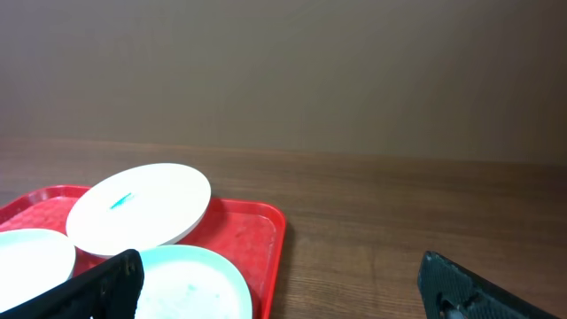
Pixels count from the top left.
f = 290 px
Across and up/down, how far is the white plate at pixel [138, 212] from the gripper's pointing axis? 20.6 cm left and 17.0 cm down
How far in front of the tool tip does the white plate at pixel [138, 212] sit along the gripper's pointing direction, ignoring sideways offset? 26.9 cm
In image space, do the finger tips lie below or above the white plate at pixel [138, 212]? below
